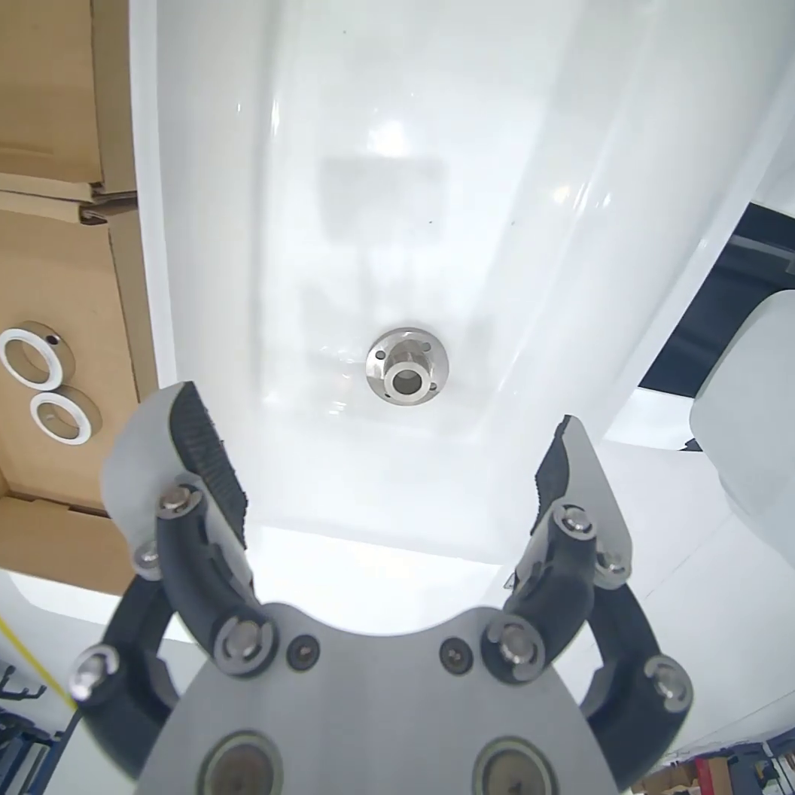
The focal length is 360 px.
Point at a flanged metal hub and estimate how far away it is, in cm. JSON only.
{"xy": [406, 365], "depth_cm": 22.4}
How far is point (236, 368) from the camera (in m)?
0.254
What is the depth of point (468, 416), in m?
0.271
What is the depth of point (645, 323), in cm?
22.7
